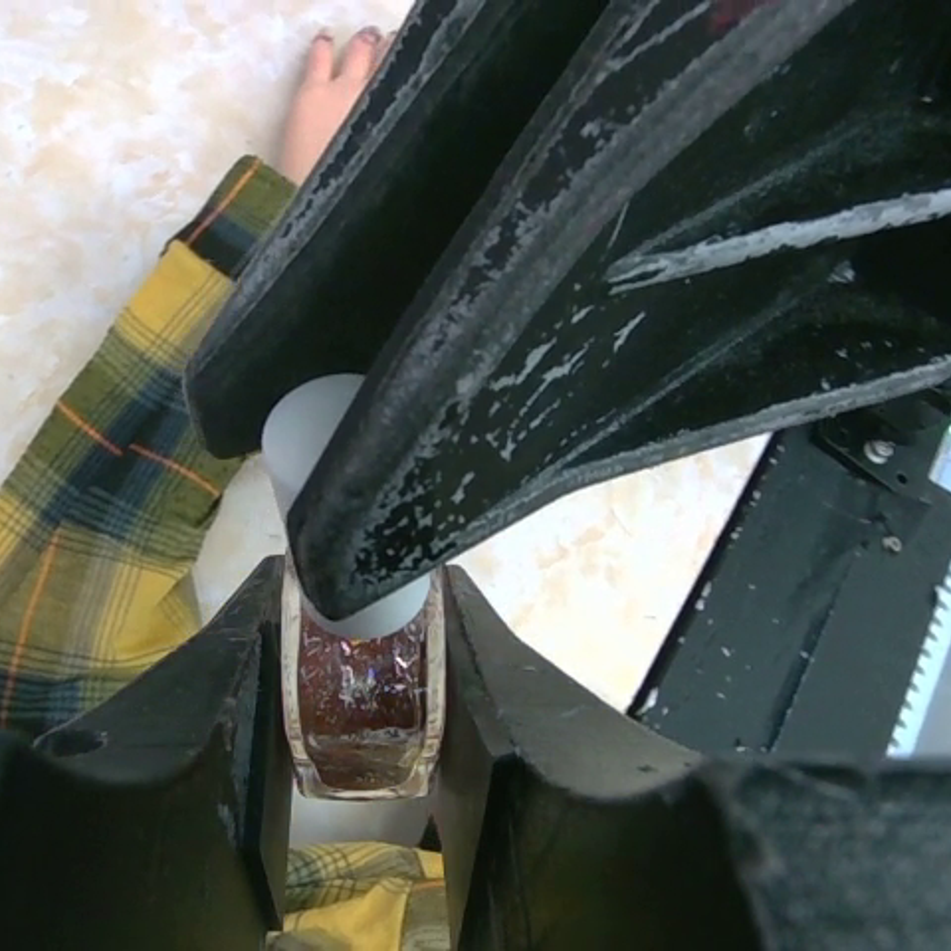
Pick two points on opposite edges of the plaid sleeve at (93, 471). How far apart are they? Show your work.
True size ≈ 7.5 cm
Endpoints: (37, 433), (199, 544)
Size in the image = √((199 - 37)² + (544 - 433)²) = 196 px
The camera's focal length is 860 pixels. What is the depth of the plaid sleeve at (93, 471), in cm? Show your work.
Distance from the camera = focal length × true size / size in the image = 860 × 7.5 / 196 = 32.9 cm
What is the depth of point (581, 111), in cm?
6.0
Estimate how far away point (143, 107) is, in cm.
45.2
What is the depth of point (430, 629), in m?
0.10
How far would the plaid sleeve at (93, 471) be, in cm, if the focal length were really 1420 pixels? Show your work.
Distance from the camera = focal length × true size / size in the image = 1420 × 7.5 / 196 = 54.3 cm
